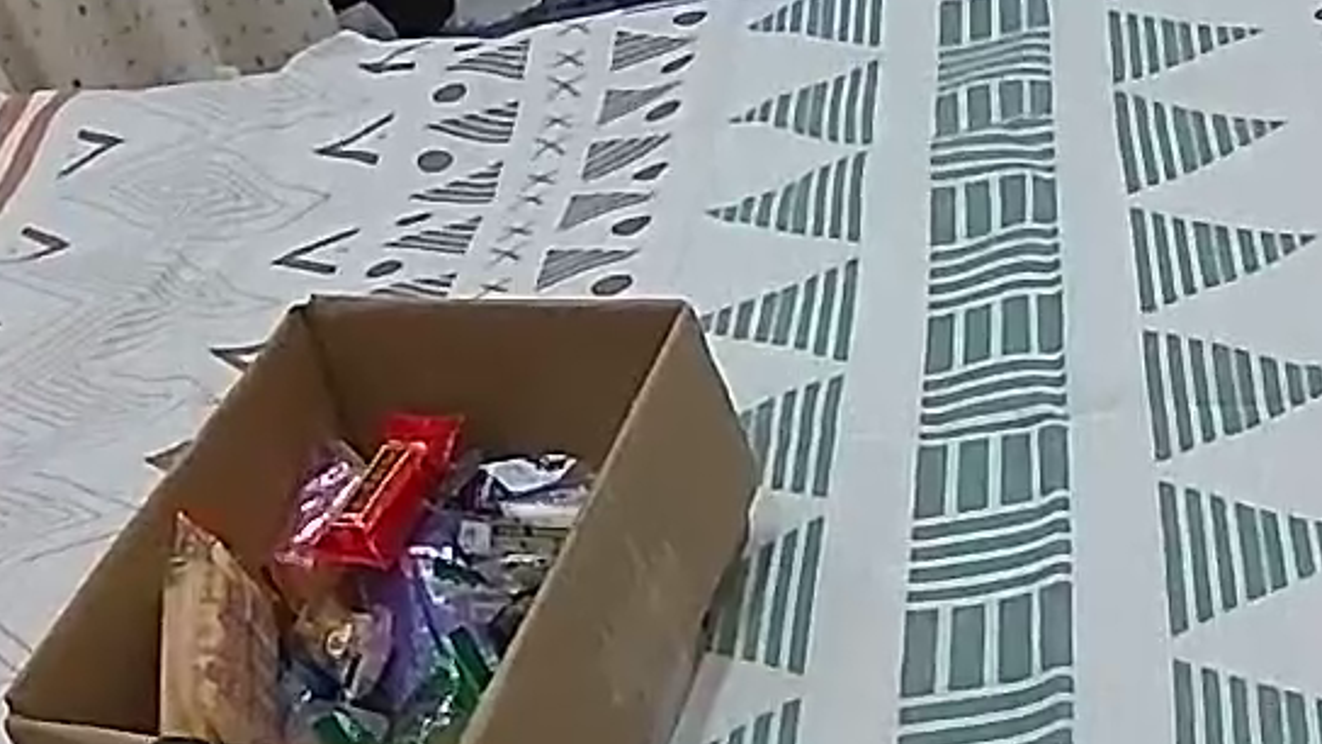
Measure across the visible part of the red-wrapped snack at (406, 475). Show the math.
Actual span ~ 7.0 cm
Edge pixels: (320, 575), (453, 421)
Span in the image = sqrt((453 - 320)**2 + (575 - 421)**2) = 203 px
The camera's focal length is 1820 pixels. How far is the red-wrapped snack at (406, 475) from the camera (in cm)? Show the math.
Depth = focal length * actual span / span in the image = 1820 * 7.0 / 203 = 62.8 cm
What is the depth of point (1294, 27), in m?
0.82
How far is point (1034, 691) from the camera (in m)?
0.54
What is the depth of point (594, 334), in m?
0.59
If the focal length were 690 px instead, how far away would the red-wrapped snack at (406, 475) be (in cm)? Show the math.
Depth = focal length * actual span / span in the image = 690 * 7.0 / 203 = 23.8 cm
